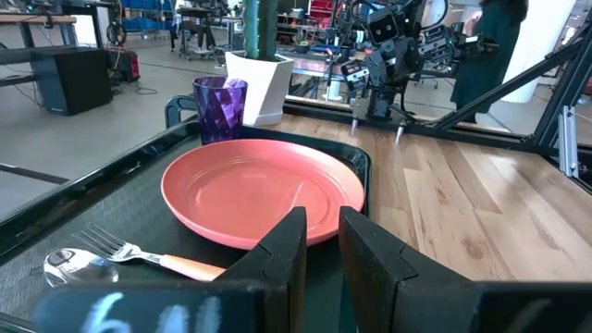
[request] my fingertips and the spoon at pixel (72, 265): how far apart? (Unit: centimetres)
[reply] About 24.9 cm.
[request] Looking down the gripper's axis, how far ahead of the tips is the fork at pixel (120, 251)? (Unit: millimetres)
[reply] About 145 mm.
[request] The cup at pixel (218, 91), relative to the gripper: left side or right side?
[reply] Left.
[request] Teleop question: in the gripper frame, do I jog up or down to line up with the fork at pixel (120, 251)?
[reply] Down.
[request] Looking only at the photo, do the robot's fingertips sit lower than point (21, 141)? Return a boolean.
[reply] True.
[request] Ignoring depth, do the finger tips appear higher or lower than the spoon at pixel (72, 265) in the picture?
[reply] Higher.
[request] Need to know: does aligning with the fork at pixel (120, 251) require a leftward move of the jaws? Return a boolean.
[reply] True
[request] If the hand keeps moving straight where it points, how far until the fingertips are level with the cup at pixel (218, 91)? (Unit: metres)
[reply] About 0.376 m.
